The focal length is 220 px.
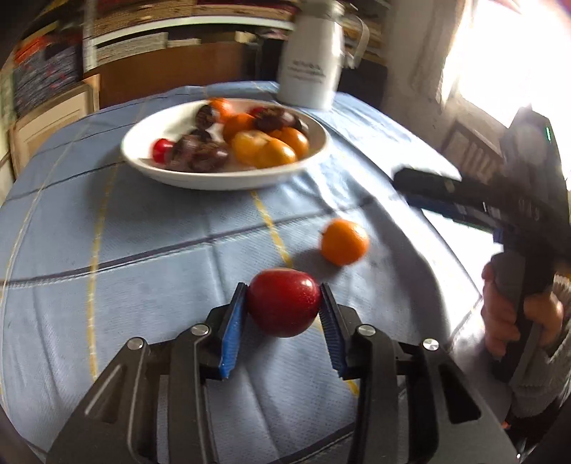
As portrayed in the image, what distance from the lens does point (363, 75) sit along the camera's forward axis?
1092mm

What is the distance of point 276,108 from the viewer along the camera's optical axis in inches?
8.62

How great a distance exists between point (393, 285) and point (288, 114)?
0.20 metres

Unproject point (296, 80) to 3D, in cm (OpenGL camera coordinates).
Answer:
(3.0, 34.6, -40.4)

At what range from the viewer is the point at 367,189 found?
24.9cm

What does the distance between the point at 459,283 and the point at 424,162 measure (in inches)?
11.37

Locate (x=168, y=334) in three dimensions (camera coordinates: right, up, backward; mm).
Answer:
(-71, -62, -114)

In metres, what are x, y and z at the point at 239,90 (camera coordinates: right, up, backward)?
(-0.118, 0.397, -0.498)

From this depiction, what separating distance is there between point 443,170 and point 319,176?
0.31m

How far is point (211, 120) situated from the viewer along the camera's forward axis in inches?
10.49

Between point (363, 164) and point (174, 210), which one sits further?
point (363, 164)

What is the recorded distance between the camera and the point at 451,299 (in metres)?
0.16

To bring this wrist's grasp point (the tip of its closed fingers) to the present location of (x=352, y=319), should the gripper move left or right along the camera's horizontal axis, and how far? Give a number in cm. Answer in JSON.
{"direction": "right", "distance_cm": 3.0}

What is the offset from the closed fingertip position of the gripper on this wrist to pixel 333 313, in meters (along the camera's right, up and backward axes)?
(0.023, 0.000, 0.039)

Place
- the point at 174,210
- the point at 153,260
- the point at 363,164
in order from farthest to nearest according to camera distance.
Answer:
1. the point at 363,164
2. the point at 174,210
3. the point at 153,260

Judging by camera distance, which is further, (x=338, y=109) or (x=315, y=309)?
(x=338, y=109)

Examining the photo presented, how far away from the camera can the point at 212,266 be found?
5.99 inches

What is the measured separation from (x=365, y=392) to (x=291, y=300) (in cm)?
5.7

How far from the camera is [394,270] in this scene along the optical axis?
172 millimetres

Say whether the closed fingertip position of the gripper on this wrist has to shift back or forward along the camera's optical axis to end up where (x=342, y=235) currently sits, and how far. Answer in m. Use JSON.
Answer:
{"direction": "forward", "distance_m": 0.020}

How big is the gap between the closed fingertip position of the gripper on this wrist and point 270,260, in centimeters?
3.8

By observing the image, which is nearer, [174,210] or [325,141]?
[174,210]

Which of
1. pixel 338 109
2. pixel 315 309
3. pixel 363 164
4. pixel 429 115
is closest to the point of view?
pixel 315 309

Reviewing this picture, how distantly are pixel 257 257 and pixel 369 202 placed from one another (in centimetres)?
14.4

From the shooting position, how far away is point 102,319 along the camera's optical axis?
0.347 ft

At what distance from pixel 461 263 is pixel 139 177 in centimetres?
38.4

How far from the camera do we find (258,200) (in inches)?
8.14
